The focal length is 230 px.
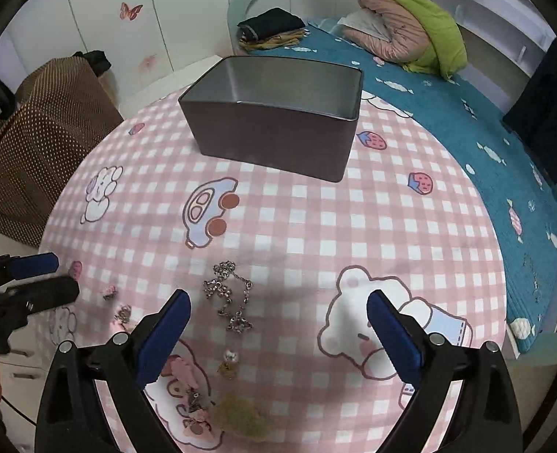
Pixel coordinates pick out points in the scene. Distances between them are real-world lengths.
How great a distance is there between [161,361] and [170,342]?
0.012 meters

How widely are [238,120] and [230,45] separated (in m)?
1.325

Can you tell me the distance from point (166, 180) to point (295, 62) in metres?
0.172

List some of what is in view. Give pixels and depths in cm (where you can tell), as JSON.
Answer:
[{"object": "pink checked bench", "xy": [352, 225], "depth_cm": 17.0}, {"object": "dark open box", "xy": [275, 115], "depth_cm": 14.3}, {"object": "silver chain", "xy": [229, 296]}]

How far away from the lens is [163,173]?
0.205 m

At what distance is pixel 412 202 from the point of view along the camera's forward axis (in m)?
0.175

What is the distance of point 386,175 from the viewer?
0.620 ft

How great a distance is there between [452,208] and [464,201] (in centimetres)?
2.3

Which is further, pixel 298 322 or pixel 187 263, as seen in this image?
pixel 187 263

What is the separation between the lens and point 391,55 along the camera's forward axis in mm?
781

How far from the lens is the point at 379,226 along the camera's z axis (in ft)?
0.551

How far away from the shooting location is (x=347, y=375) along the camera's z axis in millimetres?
123

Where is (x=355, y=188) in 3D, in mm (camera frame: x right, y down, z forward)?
(66, -32, 184)

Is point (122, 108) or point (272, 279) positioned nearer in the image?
point (272, 279)

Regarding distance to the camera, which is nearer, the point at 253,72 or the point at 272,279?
the point at 272,279

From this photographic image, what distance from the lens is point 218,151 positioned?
19.9 centimetres

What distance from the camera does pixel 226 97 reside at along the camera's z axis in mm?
219

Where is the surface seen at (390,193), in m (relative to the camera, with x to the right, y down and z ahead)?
(0.098, -0.029, 0.180)
